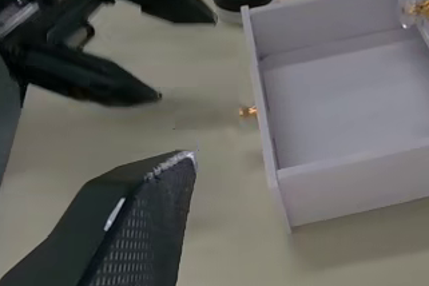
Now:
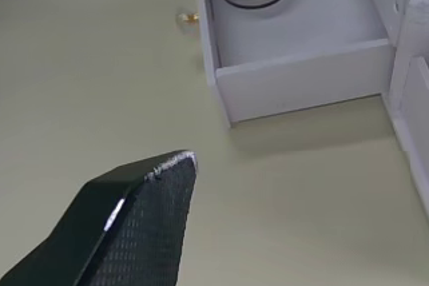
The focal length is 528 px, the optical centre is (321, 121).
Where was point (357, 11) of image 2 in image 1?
[425, 99]
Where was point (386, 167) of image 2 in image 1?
out of view
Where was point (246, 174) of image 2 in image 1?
out of view
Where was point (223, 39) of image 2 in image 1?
[280, 133]
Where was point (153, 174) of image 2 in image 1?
on the gripper
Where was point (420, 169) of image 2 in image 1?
out of view
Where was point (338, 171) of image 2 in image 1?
[417, 284]
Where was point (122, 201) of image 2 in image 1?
on the gripper
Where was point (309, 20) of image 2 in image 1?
[372, 110]
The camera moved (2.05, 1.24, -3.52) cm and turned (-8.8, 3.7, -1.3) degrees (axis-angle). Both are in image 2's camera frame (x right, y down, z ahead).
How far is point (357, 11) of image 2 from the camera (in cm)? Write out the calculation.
Same point in image 1: (425, 99)
Lens distortion: small
Without the rotation = (425, 99) rotated by (8.8, -3.7, 1.3) degrees = (393, 19)
Parallax in x = 393 - 357 = 36 px
Pixels from centre = 393 - 321 = 72 px
Depth = (focal length * move right - pixels from centre * move ahead) / parallax = (528 * 2.05 - 72 * (-3.52)) / 36 = (1082.4 - (-253.44)) / 36 = 1335.84 / 36 = 37.1 cm
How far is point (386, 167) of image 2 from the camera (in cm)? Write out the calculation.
Same point in image 1: out of view, so can't triangulate
Depth by eye: about 32.7 cm
